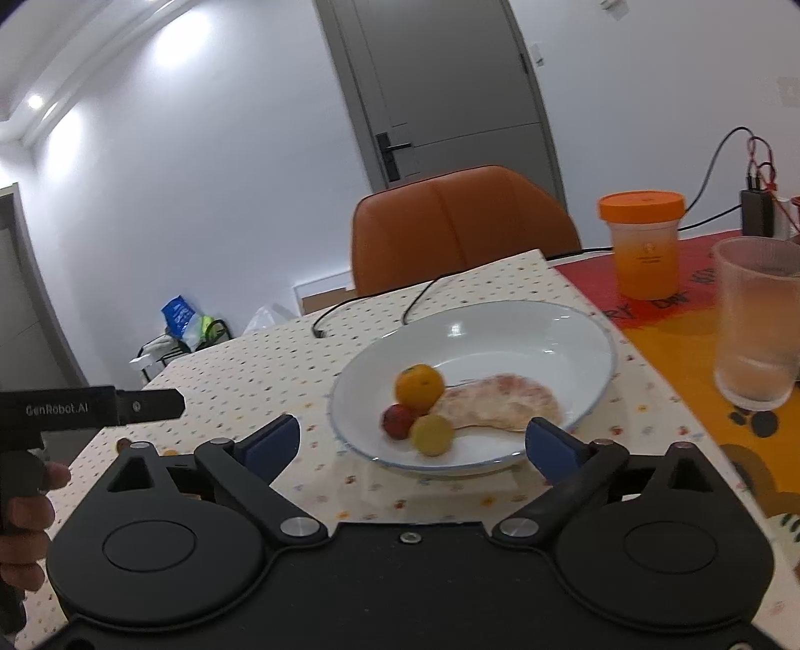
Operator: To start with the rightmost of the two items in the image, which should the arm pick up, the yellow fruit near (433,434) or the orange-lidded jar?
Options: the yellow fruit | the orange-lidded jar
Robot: the orange-lidded jar
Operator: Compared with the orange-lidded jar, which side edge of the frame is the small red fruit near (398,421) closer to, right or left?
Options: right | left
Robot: left
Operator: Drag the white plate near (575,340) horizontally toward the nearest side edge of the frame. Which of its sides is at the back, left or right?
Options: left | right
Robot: left
